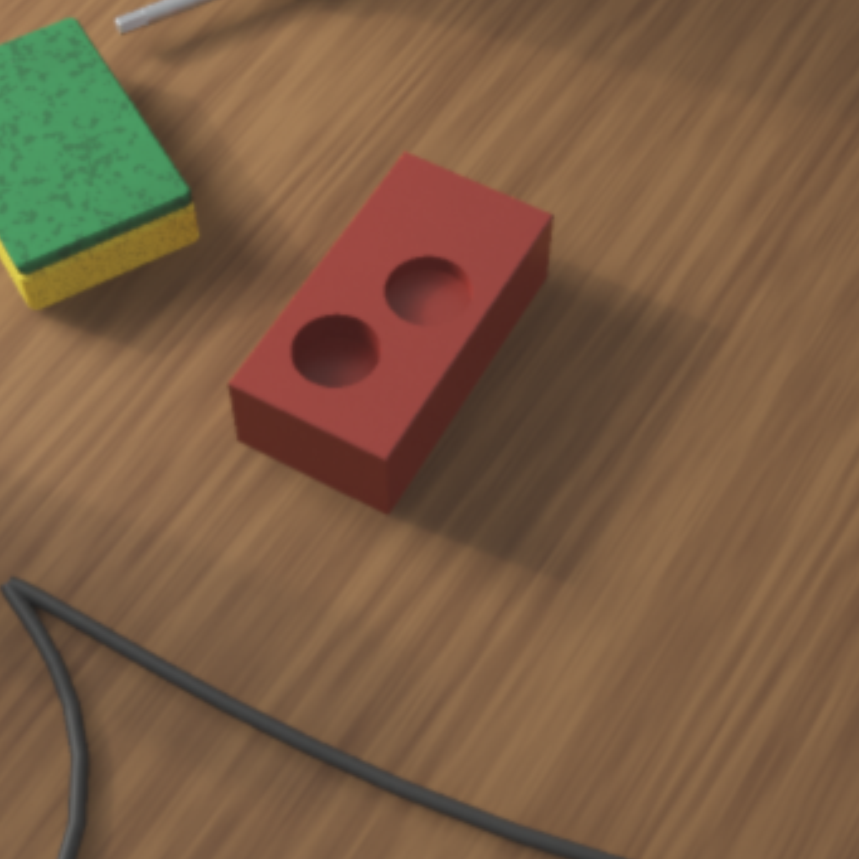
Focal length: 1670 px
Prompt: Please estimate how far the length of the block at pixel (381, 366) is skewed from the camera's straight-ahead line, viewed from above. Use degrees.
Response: 29

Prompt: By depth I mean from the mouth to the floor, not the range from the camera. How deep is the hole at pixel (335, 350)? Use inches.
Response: 0.5

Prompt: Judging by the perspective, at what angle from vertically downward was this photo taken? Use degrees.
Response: 33

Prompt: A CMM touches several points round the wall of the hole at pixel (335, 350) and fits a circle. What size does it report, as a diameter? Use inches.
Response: 1.0

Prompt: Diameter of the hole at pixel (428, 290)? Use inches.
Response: 1.0

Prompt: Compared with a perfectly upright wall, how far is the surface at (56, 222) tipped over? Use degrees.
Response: 90

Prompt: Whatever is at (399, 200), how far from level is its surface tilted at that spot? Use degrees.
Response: 0

